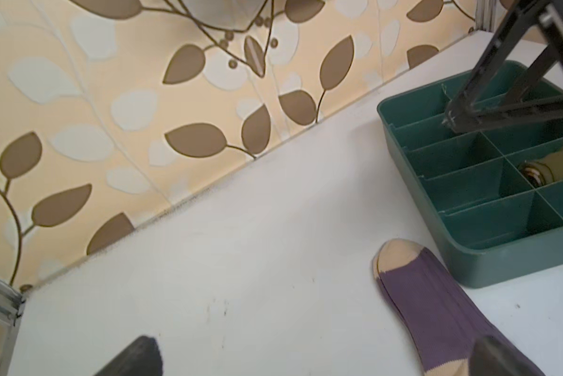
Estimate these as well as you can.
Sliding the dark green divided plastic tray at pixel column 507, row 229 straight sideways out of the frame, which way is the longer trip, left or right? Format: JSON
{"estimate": "left"}
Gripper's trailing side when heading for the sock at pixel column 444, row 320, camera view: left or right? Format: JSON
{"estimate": "left"}
